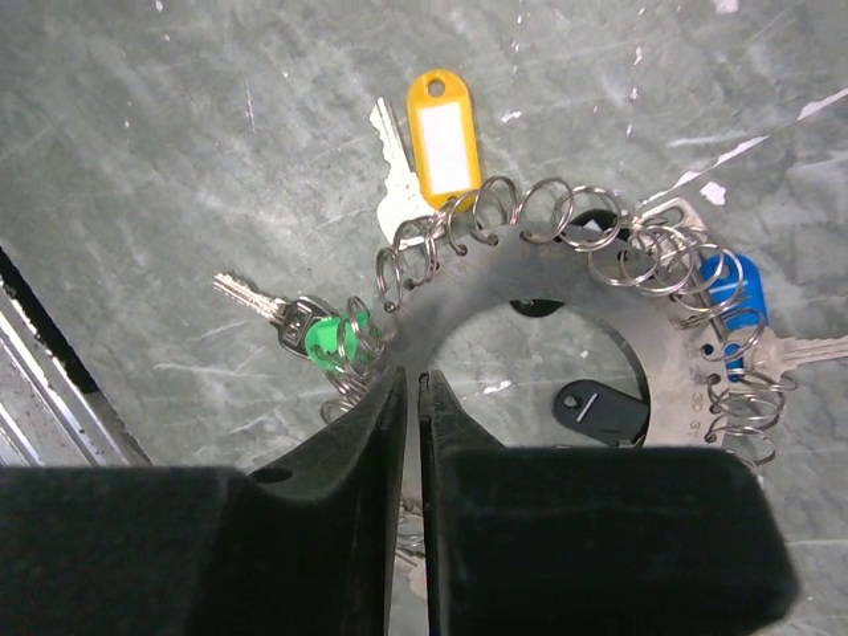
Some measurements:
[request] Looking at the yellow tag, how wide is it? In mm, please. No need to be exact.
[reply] 21 mm
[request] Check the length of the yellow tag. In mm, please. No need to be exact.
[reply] 43 mm
